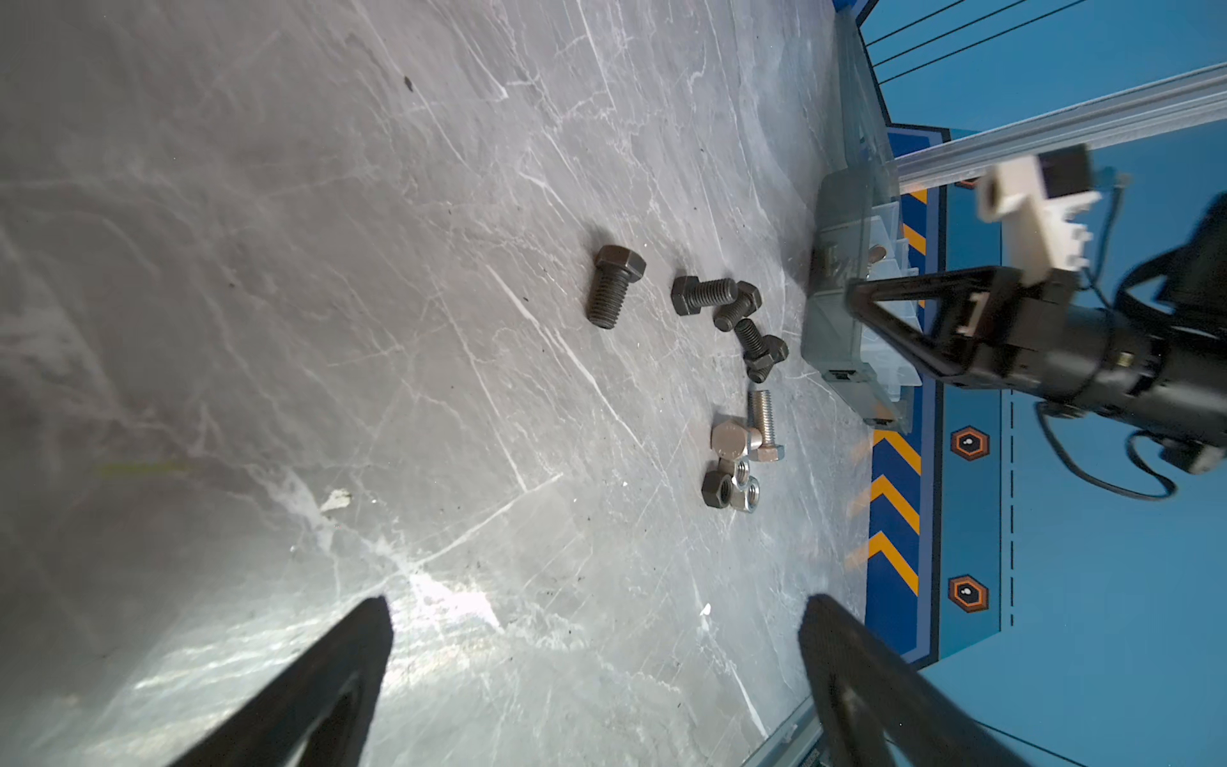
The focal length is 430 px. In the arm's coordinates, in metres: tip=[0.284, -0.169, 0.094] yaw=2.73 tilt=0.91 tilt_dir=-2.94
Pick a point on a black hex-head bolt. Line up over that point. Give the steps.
Black hex-head bolt: pixel (620, 264)
Going straight down, the gripper lands at: (423, 535)
Error right in the image ≈ 0.081 m
Error up in the image ≈ 0.099 m
Image right, in the arm's axes = (cos(yaw), sin(yaw)) = (cos(2.73), sin(2.73)) = (-0.916, 0.400)
Image up, in the arm's axes = (-sin(yaw), cos(yaw)) = (-0.400, -0.916)
Move = error right · image right + error up · image up = 0.081 · (-0.916, 0.400) + 0.099 · (-0.400, -0.916) = (-0.114, -0.058) m
Target = tip + move = (0.284, -0.169) + (-0.114, -0.058) = (0.170, -0.227) m
Length of the move = √((-0.114)² + (-0.058)²) = 0.128 m
Lined up to begin with (within 0.02 m)? 0.128 ≥ 0.02, so no
